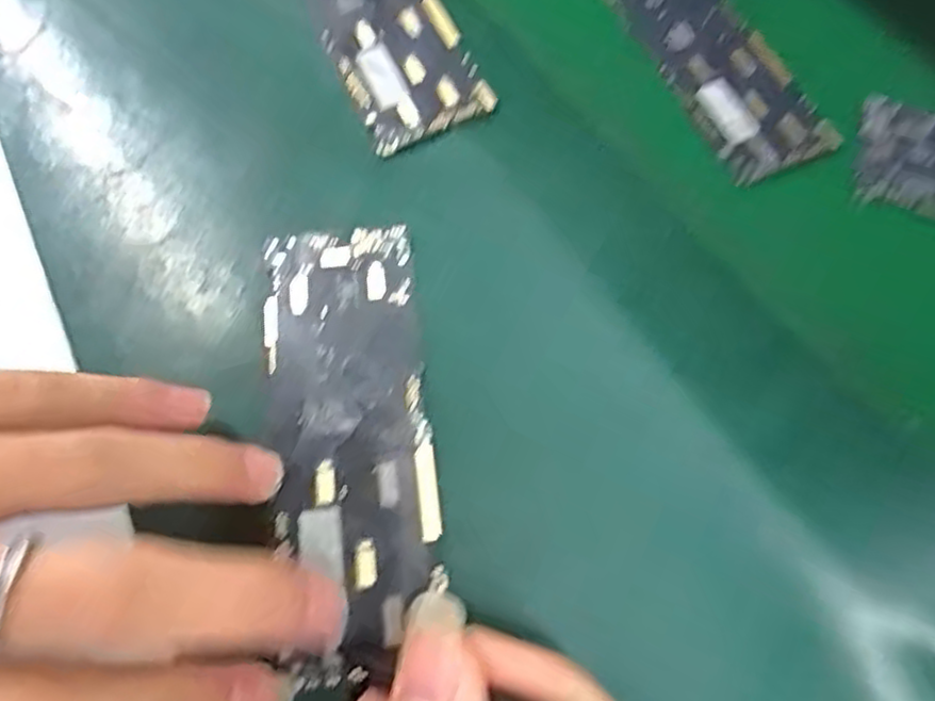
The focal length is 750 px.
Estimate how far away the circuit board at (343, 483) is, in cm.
21.3
